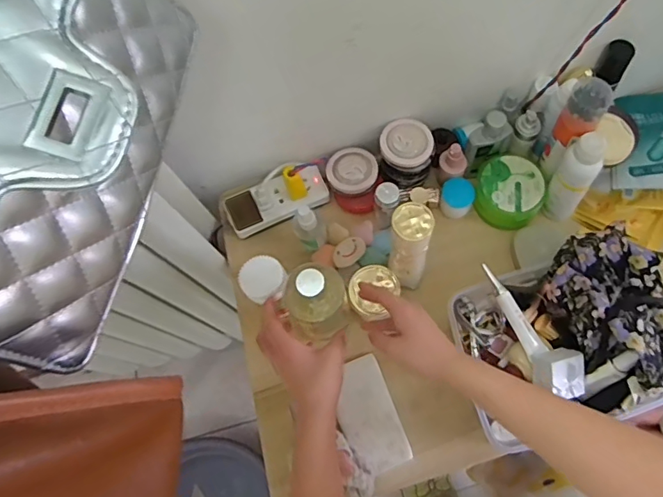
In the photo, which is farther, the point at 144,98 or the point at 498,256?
the point at 498,256

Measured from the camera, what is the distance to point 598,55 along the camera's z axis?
0.63m

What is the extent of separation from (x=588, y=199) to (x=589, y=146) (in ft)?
0.58

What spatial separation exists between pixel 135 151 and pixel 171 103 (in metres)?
0.04

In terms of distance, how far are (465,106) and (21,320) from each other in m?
0.61

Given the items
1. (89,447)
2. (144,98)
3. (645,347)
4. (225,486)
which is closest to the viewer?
(89,447)

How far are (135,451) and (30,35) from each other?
18.7 cm

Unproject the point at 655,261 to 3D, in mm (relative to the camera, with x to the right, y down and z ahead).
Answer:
(401, 16, 565)

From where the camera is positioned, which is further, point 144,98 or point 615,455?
point 615,455

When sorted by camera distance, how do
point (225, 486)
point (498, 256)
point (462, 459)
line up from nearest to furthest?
1. point (462, 459)
2. point (498, 256)
3. point (225, 486)

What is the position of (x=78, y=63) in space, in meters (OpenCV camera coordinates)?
(-0.100, -0.075, 0.222)

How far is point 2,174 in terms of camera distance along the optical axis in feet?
0.68

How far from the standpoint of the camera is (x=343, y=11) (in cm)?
51.3

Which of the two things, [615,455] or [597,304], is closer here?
[615,455]

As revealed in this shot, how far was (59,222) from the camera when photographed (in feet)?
0.86

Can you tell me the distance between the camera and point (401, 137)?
67.5cm

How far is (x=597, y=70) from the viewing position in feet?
2.11

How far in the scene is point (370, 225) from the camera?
70.0cm

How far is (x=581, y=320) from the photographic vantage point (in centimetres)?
52.9

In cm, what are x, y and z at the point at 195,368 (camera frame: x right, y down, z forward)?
(-36.9, 34.0, 150.7)

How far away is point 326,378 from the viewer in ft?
1.61

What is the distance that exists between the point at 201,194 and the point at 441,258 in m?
0.36

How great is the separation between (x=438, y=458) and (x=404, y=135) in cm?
41.9
